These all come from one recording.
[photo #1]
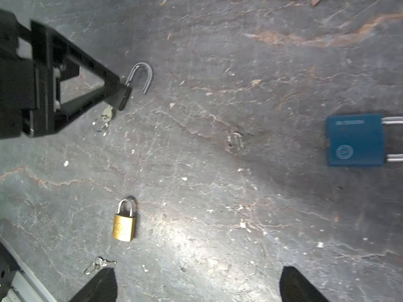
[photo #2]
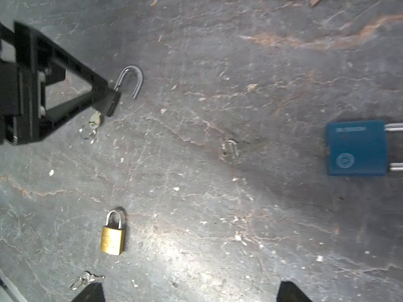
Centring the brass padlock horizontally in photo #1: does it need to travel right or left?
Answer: Right
